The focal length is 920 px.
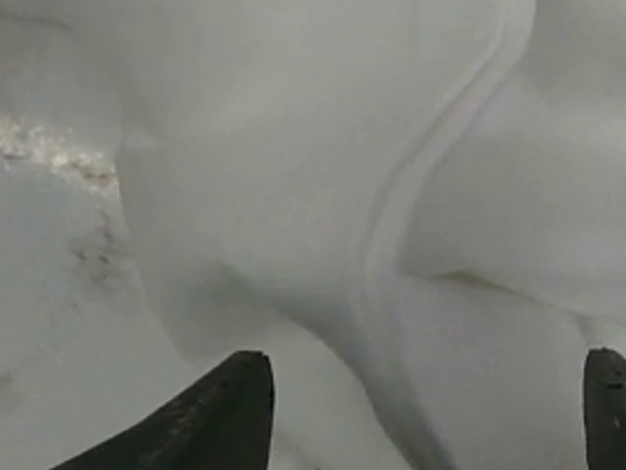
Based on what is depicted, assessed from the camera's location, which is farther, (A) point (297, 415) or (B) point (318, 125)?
(A) point (297, 415)

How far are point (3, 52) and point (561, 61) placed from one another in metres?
0.120

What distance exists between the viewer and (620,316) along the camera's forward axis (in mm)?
193

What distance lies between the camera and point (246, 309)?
20.2 cm

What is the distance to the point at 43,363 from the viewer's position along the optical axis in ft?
0.744

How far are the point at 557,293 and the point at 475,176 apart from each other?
3.3 cm

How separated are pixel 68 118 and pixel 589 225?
116mm

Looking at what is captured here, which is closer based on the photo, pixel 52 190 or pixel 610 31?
pixel 610 31

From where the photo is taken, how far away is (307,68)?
17.5 centimetres

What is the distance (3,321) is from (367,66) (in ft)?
0.359

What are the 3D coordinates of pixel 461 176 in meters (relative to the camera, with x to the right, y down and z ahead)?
(0.029, -0.011, 0.178)

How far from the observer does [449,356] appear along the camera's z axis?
0.194m

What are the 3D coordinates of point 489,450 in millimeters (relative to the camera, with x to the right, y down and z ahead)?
(39, 48, 201)

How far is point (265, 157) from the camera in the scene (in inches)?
7.07

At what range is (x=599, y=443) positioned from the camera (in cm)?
12.7

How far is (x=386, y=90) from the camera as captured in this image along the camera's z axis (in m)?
0.174

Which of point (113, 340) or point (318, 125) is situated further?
point (113, 340)

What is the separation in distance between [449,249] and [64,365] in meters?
0.099

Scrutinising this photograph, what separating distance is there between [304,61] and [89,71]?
58mm

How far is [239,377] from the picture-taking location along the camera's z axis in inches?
5.31

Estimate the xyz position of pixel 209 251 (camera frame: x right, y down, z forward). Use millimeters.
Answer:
(-20, 3, 189)
